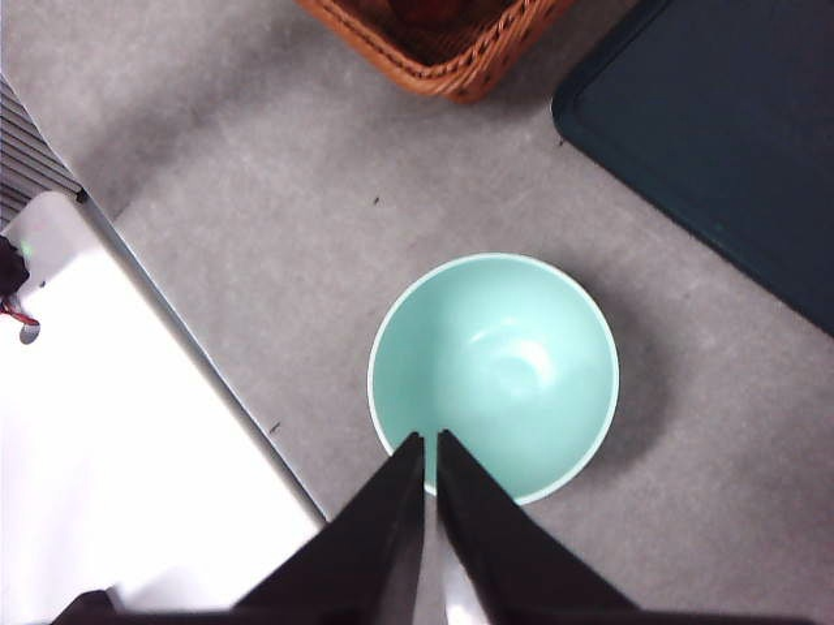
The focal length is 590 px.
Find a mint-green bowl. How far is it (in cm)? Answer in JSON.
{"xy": [493, 352], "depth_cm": 33.5}
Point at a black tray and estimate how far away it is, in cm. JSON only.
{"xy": [701, 103], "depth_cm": 33.5}
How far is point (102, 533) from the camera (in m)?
0.374
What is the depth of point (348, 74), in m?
0.423
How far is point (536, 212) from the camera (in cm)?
35.2
